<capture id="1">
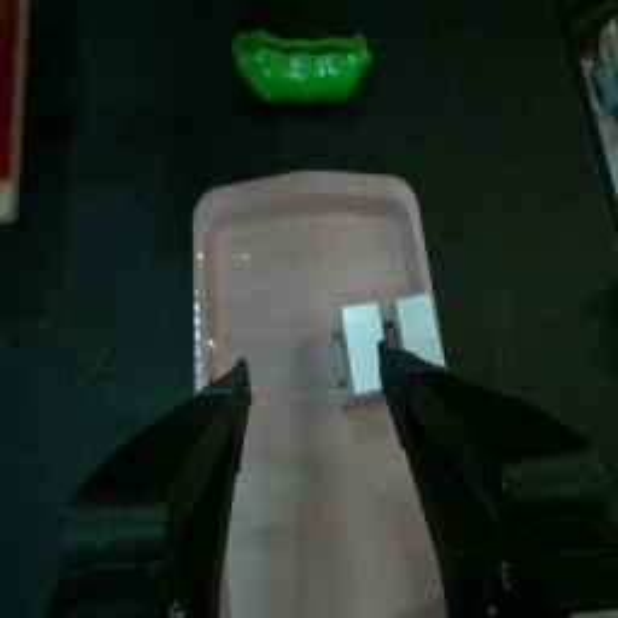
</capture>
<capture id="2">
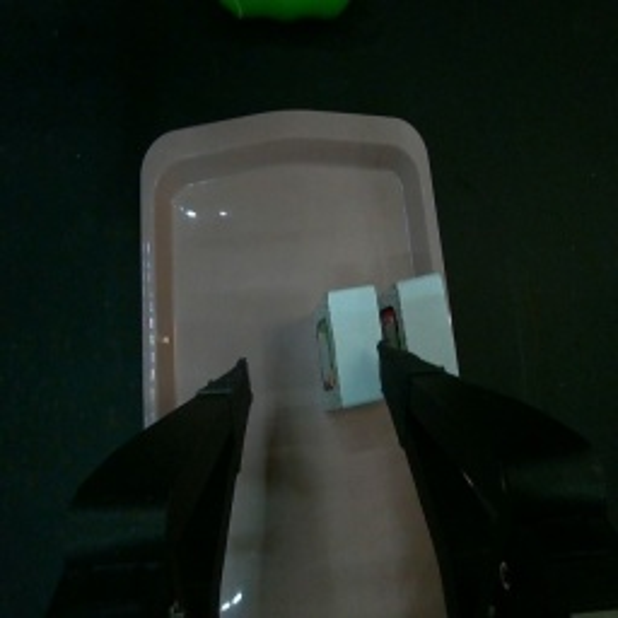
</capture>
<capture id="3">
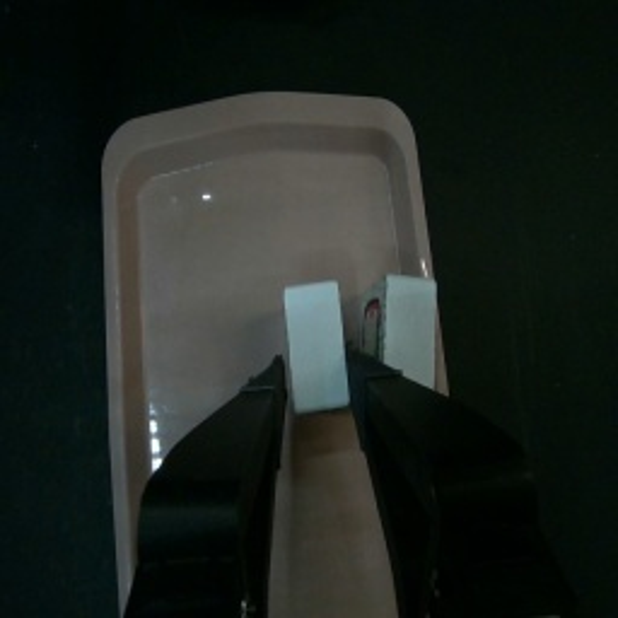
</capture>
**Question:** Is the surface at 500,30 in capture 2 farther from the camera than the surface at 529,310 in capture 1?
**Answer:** no

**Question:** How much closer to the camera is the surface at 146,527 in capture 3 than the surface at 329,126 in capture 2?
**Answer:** 11.0 cm

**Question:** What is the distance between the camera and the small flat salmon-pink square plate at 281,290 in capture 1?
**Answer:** 22.9 cm

